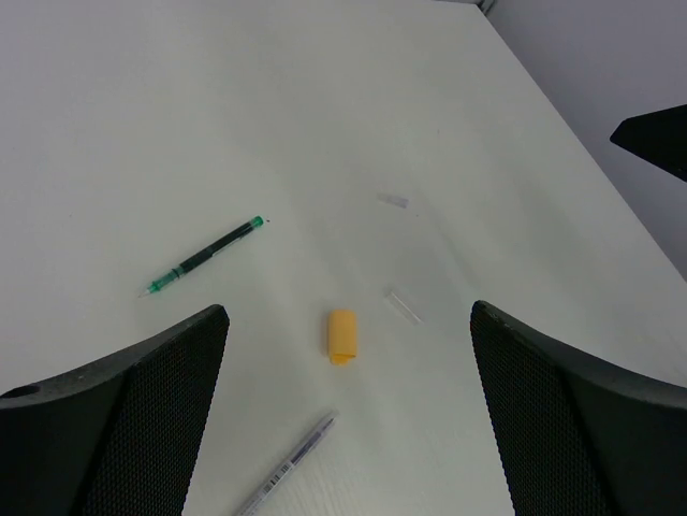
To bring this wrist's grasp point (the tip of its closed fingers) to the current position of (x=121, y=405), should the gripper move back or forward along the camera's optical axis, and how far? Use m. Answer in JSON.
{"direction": "back", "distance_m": 0.068}

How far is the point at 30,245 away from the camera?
31.3 centimetres

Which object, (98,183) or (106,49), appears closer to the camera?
(98,183)

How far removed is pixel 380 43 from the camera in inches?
24.00

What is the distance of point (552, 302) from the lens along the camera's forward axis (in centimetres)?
48.2

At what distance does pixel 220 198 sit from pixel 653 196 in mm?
671

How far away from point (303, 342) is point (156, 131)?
0.806 feet

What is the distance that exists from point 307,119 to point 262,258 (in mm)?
190

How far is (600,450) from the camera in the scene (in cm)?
7.0

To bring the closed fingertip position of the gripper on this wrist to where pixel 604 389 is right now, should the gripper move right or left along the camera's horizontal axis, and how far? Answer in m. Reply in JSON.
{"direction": "right", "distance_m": 0.049}

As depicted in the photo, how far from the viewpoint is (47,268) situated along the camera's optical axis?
31.0 cm

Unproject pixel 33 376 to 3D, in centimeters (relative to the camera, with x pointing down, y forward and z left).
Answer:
(7.8, 27.6, 21.0)

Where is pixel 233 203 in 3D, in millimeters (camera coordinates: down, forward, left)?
(-52, 393, 108)

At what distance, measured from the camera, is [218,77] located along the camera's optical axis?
46.3 cm

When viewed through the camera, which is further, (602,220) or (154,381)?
(602,220)

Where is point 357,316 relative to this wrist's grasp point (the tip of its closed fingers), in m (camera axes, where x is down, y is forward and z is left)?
(0.033, 0.234, -0.009)

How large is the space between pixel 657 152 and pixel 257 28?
19.09 inches

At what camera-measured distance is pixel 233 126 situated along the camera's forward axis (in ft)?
1.433

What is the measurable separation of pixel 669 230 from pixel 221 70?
27.59 inches

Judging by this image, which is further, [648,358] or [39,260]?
[648,358]

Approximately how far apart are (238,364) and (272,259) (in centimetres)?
9.9

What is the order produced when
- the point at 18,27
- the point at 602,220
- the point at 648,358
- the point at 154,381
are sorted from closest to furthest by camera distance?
the point at 154,381
the point at 18,27
the point at 648,358
the point at 602,220

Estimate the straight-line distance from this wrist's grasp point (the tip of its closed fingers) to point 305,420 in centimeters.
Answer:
20.8

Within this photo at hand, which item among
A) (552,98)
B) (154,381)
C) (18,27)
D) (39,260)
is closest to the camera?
(154,381)

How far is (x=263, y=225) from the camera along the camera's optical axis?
1.291 feet

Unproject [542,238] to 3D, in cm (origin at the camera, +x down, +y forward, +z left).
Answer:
(-2.7, 53.1, -24.5)

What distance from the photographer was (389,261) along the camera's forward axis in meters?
0.426
